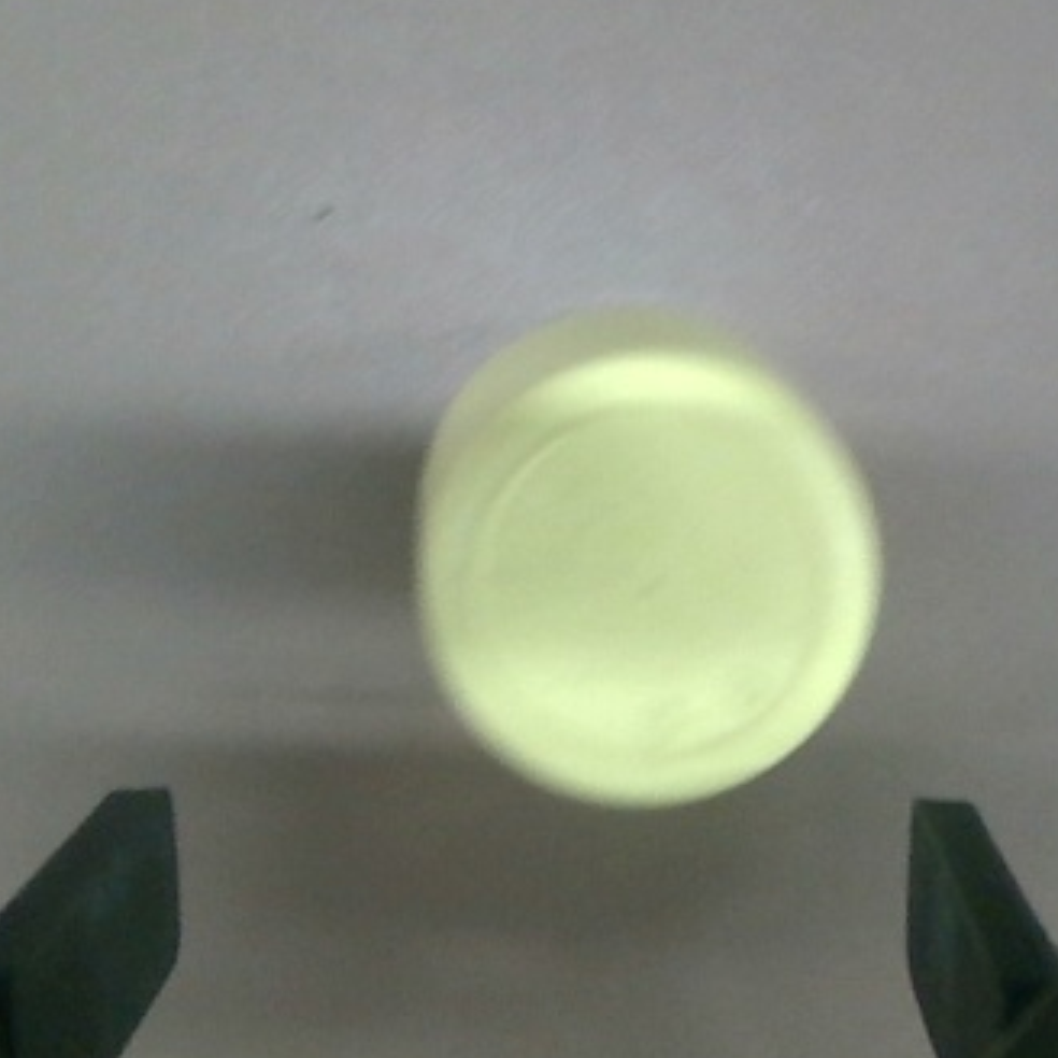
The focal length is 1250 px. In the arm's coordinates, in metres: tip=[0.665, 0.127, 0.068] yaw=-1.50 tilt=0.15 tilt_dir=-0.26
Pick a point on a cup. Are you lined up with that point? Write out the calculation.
Cup: at (649, 556)
Where the gripper would land: (558, 703)
Gap right in the picture ≈ 0.013 m
Gap up in the picture ≈ 0.037 m
Picture right, in the arm's axes = (cos(yaw), sin(yaw)) = (cos(-1.50), sin(-1.50)) = (0.071, -0.997)
Picture up, in the arm's axes = (-sin(yaw), cos(yaw)) = (0.997, 0.071)
Move = gap right · picture right + gap up · picture up = 0.013 · (0.071, -0.997) + 0.037 · (0.997, 0.071) = (0.038, -0.010) m
New position = tip + move = (0.665, 0.127) + (0.038, -0.010) = (0.703, 0.117) m
Distance to move = √(0.038² + (-0.010)²) = 0.039 m
Lined up (within 0.02 m)? 0.039 ≥ 0.02, so no
